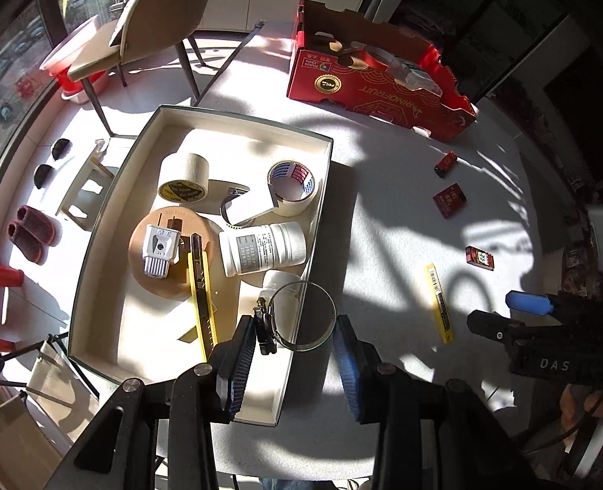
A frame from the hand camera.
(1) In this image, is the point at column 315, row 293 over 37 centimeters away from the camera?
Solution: No.
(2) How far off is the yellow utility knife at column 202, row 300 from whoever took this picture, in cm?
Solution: Estimated at 18.9 centimeters.
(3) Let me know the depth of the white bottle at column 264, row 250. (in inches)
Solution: Somewhere near 7.6 inches.
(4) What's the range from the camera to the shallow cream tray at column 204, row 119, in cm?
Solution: Roughly 24.1 centimeters.
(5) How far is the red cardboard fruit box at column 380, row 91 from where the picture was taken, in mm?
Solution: The red cardboard fruit box at column 380, row 91 sits about 276 millimeters away.
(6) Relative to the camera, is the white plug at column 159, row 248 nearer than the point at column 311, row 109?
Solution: Yes.
